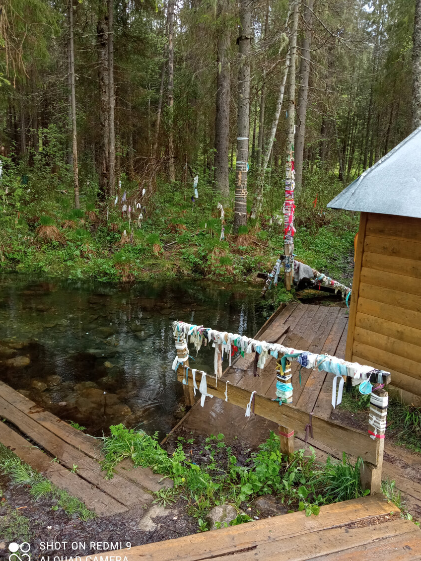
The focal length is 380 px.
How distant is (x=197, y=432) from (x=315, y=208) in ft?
39.3

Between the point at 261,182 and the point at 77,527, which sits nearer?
the point at 77,527

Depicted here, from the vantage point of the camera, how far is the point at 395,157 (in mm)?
4386

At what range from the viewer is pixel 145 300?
9.90 m

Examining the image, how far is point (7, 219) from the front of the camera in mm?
12298

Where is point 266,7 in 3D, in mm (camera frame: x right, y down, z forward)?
(1723, -8350, 11859)

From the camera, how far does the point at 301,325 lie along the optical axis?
24.1 ft

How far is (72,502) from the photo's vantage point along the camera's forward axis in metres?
3.09

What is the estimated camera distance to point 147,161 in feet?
49.3

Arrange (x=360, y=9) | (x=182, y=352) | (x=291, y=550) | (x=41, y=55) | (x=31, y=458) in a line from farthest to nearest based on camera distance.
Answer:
(x=360, y=9)
(x=41, y=55)
(x=182, y=352)
(x=31, y=458)
(x=291, y=550)

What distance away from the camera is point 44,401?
5.52m

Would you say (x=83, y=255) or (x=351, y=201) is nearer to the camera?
(x=351, y=201)

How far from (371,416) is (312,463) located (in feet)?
3.15

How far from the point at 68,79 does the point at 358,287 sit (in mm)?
16512

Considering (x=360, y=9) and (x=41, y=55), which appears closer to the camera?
(x=41, y=55)

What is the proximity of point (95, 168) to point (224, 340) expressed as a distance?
21.8 m

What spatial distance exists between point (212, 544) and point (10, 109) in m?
29.5

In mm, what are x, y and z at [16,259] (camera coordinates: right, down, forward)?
(-5935, -630, 11823)

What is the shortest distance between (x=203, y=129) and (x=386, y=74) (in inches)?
321

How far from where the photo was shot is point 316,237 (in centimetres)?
1371

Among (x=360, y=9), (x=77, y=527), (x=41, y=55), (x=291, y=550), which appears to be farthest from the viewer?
(x=360, y=9)

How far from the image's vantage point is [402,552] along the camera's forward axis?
2324mm

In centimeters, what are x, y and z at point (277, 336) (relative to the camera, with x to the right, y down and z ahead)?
(119, 99, 677)
